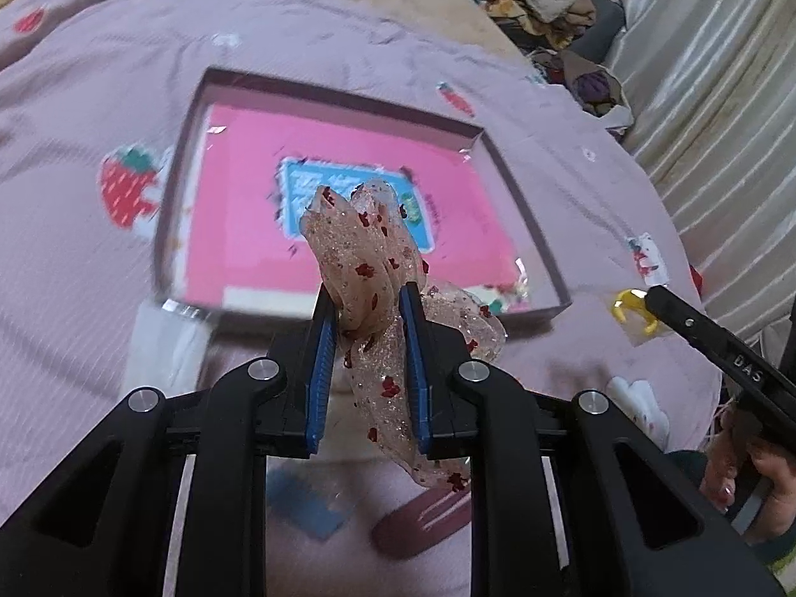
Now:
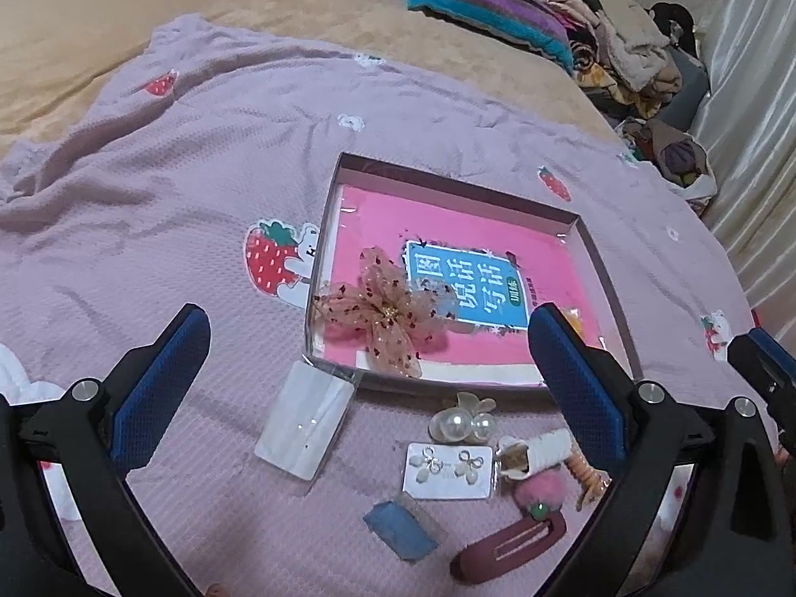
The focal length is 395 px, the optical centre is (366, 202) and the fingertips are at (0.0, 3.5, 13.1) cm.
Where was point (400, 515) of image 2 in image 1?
[294, 485]
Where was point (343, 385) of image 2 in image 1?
[196, 327]
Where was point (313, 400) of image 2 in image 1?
[166, 348]
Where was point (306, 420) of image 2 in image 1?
[162, 373]
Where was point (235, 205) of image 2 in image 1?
[93, 134]
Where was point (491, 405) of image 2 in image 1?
[387, 342]
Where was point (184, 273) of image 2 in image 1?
[37, 216]
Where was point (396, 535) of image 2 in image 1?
[295, 508]
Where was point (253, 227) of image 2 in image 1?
[108, 155]
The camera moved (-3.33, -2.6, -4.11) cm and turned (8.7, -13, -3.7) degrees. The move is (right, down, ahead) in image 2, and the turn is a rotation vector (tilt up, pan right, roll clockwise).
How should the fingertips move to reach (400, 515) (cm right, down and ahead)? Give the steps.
Same point in image 1: (294, 485)
Lens distortion: too large to triangulate
Depth by eye ≈ 17.4 cm
Right of the camera ≈ 1.9 cm
Down from the camera ≈ 18.1 cm
From the fingertips = (right, down, depth) − fingertips = (1.9, 18.1, 17.4) − (0.0, 3.5, 13.1) = (1.9, 14.6, 4.3) cm
Is that point where the fingertips would close? no
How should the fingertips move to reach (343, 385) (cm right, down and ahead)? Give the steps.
Same point in image 1: (196, 327)
Lens distortion: too large to triangulate
Depth by eye ≈ 21.9 cm
Right of the camera ≈ -1.4 cm
Down from the camera ≈ 11.0 cm
From the fingertips = (right, down, depth) − fingertips = (-1.4, 11.0, 21.9) − (0.0, 3.5, 13.1) = (-1.4, 7.5, 8.8) cm
Is that point where the fingertips would close? no
